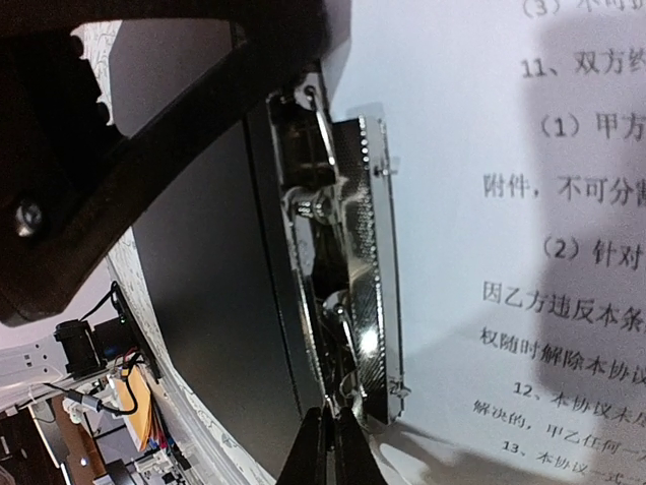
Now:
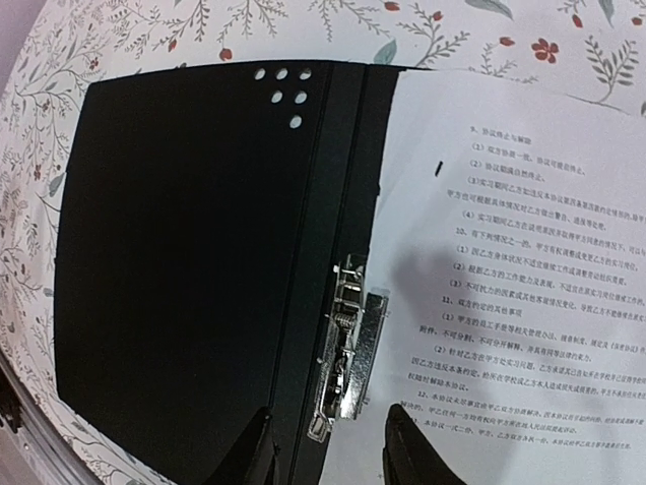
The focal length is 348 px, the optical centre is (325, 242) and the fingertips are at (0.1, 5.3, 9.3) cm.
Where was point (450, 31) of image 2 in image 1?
out of view
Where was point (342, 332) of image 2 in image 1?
[315, 226]
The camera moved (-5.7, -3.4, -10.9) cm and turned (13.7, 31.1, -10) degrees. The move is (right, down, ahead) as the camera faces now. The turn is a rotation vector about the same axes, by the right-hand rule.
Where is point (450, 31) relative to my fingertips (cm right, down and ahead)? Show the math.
In image 1: out of view, so can't triangulate
Depth by eye ≈ 16.1 cm
Right of the camera ≈ 7.0 cm
Down from the camera ≈ -11.8 cm
From the fingertips = (right, down, depth) - fingertips = (7.0, -11.8, 16.1) - (0.1, 5.3, 9.3) = (6.9, -17.1, 6.8) cm
Between the fingers? no
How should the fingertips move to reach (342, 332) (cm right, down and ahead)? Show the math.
In image 1: (315, 226)
Lens distortion: small
Without the rotation = (315, 226) rotated by (-13.7, -31.1, 10) degrees = (94, 296)
Parallax in x = 94 - 342 = -248 px
Pixels from centre = 94 - 325 = -231 px
Depth = (focal length * move right - pixels from centre * move ahead) / parallax = (348 * (-5.7) - (-231) * (-10.9)) / (-248) = (-1983.6 - 2517.9) / (-248) = -4501.5 / (-248) = 18.2 cm
Right of the camera = (x - centre x) * depth / focal length = (342 - 325) * 18.2 / 348 = 0.9 cm
Down from the camera = (y - centre y) * depth / focal length = (332 - 242) * 18.2 / 348 = 4.7 cm
From the fingertips = (right, down, depth) - fingertips = (0.9, 4.7, 18.2) - (0.1, 5.3, 9.3) = (0.8, -0.6, 8.9) cm
Between the fingers? no
